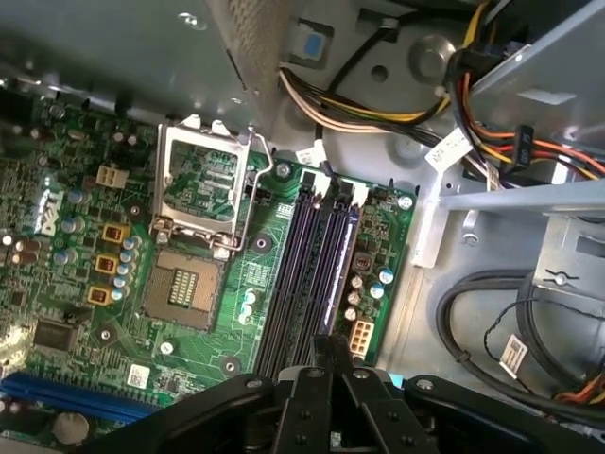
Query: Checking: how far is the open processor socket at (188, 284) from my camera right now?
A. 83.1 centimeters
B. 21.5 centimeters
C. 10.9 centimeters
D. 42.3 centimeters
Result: B
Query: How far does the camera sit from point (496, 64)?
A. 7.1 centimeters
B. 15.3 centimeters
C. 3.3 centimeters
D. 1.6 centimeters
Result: B
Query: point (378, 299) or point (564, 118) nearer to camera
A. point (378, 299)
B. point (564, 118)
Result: B
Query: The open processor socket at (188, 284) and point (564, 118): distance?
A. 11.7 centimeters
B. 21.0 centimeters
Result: B
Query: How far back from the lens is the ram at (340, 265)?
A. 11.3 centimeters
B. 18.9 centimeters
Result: B
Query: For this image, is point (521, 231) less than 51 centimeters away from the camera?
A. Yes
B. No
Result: A
